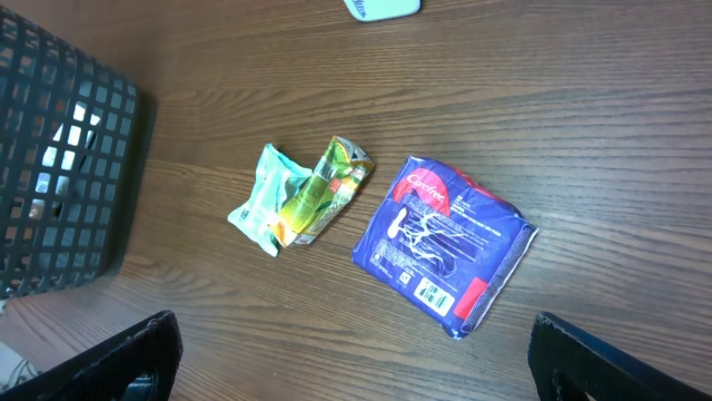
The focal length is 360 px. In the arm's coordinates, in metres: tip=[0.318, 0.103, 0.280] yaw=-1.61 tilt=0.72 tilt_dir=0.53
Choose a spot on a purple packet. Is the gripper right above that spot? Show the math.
Purple packet: at (443, 244)
Spot straight below the gripper: (472, 281)
Error right in the image ≈ -0.023 m
Error up in the image ≈ 0.030 m
Image right, in the arm's axes = (cos(yaw), sin(yaw)) = (cos(-1.61), sin(-1.61)) = (-0.039, -0.999)
Image up, in the arm's axes = (-sin(yaw), cos(yaw)) = (0.999, -0.039)
Move = error right × image right + error up × image up = -0.023 × (-0.039, -0.999) + 0.030 × (0.999, -0.039) = (0.031, 0.022) m
Goal = tip + move = (0.318, 0.103) + (0.031, 0.022) = (0.349, 0.125) m
Length of the move = √(0.031² + 0.022²) = 0.038 m
Lined up (within 0.02 m)? 0.038 ≥ 0.02, so no
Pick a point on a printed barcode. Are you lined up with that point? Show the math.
Printed barcode: at (436, 299)
Spot straight below the gripper: (472, 281)
Error right in the image ≈ -0.030 m
Error up in the image ≈ -0.016 m
Image right, in the arm's axes = (cos(yaw), sin(yaw)) = (cos(-1.61), sin(-1.61)) = (-0.039, -0.999)
Image up, in the arm's axes = (-sin(yaw), cos(yaw)) = (0.999, -0.039)
Move = error right × image right + error up × image up = -0.030 × (-0.039, -0.999) + (-0.016) × (0.999, -0.039) = (-0.015, 0.031) m
Goal = tip + move = (0.318, 0.103) + (-0.015, 0.031) = (0.303, 0.134) m
Length of the move = √((-0.015)² + 0.031²) = 0.034 m
Lined up (within 0.02 m)? 0.034 ≥ 0.02, so no
